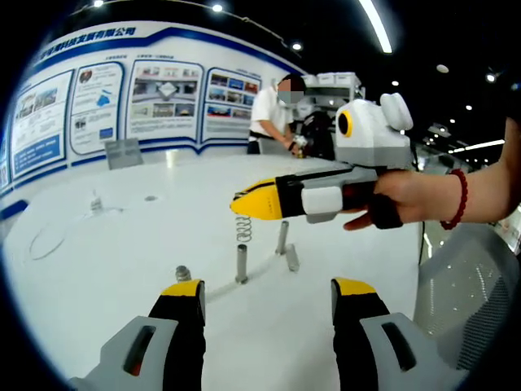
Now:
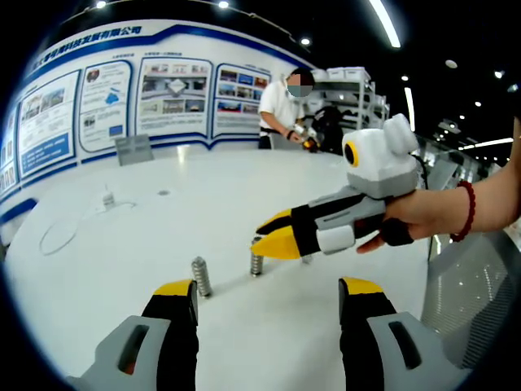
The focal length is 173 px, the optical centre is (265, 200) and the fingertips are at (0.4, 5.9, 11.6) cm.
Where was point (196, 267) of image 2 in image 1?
[180, 276]
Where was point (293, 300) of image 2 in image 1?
[283, 307]
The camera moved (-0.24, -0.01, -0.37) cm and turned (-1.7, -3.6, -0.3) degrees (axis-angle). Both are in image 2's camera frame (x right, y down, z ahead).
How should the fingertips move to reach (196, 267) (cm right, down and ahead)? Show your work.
Match in image 1: (180, 276)
Lens distortion: too large to triangulate
Depth ≈ 15.0 cm
Right of the camera ≈ -6.7 cm
Down from the camera ≈ 6.6 cm
From the fingertips = (right, down, depth) − fingertips = (-6.7, 6.6, 15.0) − (0.4, 5.9, 11.6) = (-7.1, 0.7, 3.4) cm
If I closed now, would that point be between the fingertips? no
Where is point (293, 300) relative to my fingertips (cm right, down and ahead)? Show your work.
Match in image 1: (283, 307)
Lens distortion: too large to triangulate
Depth ≈ 17.9 cm
Right of the camera ≈ 3.4 cm
Down from the camera ≈ 12.0 cm
From the fingertips = (right, down, depth) − fingertips = (3.4, 12.0, 17.9) − (0.4, 5.9, 11.6) = (3.0, 6.1, 6.3) cm
If I closed now, would that point be between the fingertips? no
